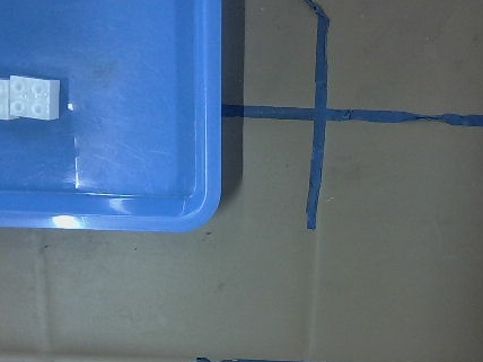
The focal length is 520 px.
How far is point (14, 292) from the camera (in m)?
0.482
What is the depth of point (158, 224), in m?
0.433
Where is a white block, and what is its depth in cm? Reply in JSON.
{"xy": [33, 96], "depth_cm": 42.0}
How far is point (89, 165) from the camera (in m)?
0.452
